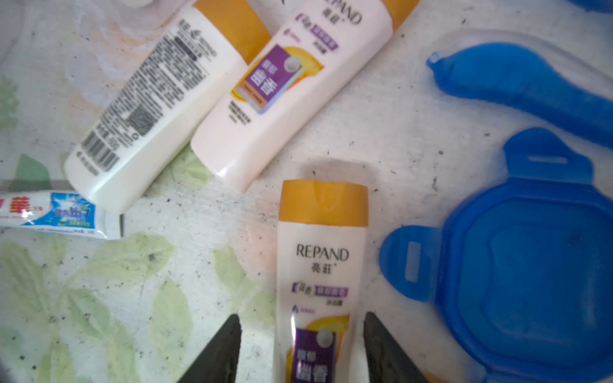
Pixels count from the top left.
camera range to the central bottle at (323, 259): 3.8 inches
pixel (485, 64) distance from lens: 3.8 inches
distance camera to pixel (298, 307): 3.8 inches
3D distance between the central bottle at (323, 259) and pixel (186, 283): 3.4 inches
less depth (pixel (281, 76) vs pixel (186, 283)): pixel (281, 76)
